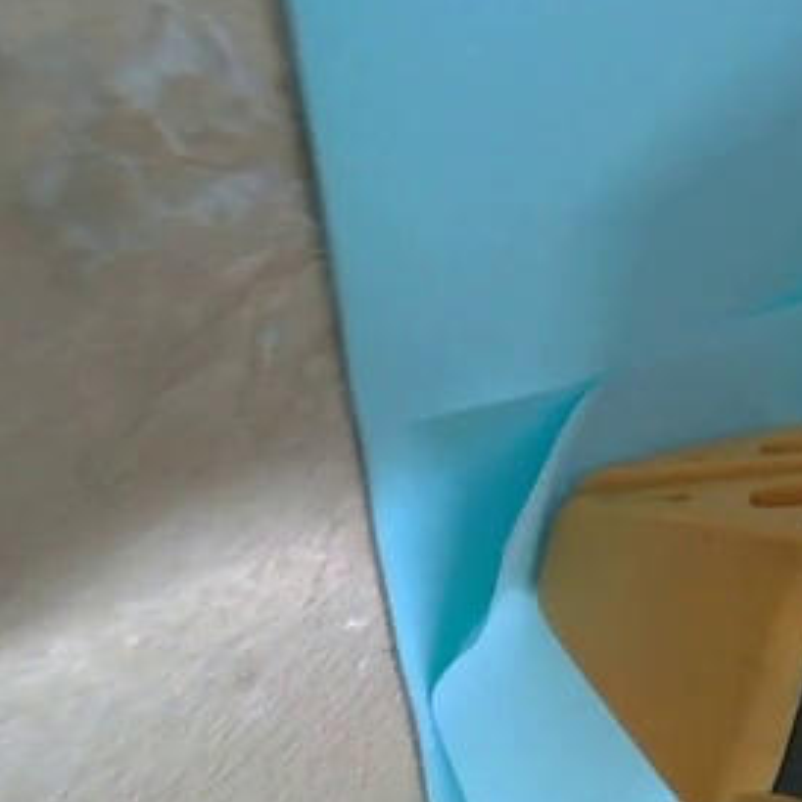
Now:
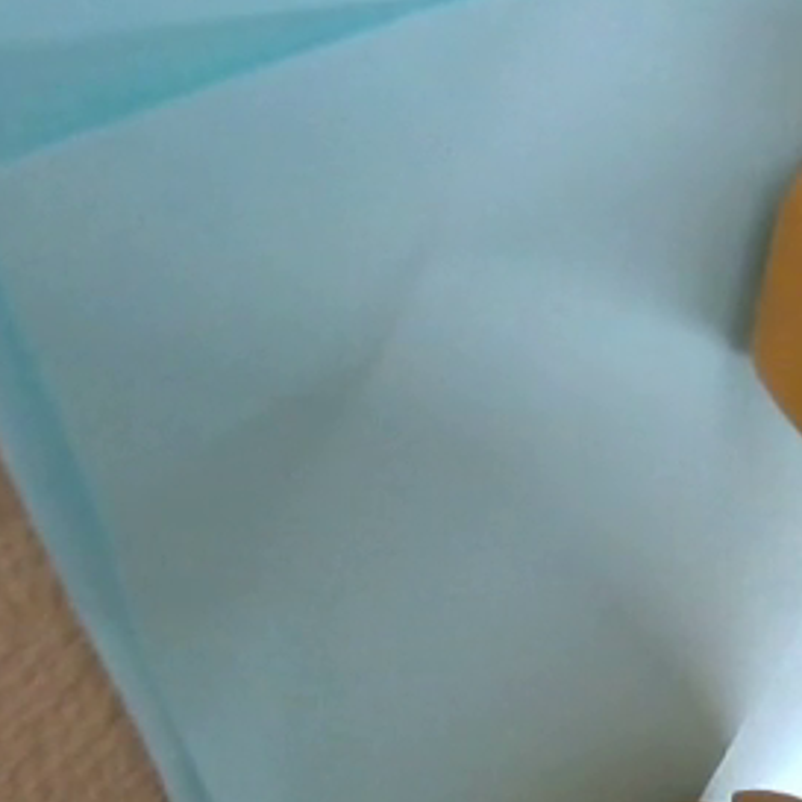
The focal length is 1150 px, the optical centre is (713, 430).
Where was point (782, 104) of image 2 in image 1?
[684, 397]
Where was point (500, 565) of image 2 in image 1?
[534, 627]
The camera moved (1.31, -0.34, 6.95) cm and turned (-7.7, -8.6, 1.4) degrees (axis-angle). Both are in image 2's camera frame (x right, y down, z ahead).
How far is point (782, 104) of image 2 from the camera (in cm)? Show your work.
Match in image 1: (684, 397)
Lens distortion: small
Corrected for the turn = (684, 397) rotated by (7.7, 8.6, -1.4) degrees = (856, 238)
Disparity in y = 238 - 104 = 134 px
Pixels from centre = 238 - 430 = -192 px
Depth = (focal length * move down - pixels from centre * move ahead) / disparity = (1150 * (-0.34) - (-192) * 6.95) / 134 = (-391 - (-1334.4)) / 134 = 943.4 / 134 = 7.0 cm
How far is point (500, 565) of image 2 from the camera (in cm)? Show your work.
Match in image 1: (534, 627)
Lens distortion: small
Corrected for the turn = (534, 627) rotated by (7.7, 8.6, -1.4) degrees = (712, 471)
Disparity in x = 712 - 500 = 212 px
Pixels from centre = 712 - 713 = -1 px
Depth = (focal length * move right - pixels from centre * move ahead) / disparity = (1150 * 1.31 - (-1) * 6.95) / 212 = (1506.5 - (-6.95)) / 212 = 1513.45 / 212 = 7.1 cm
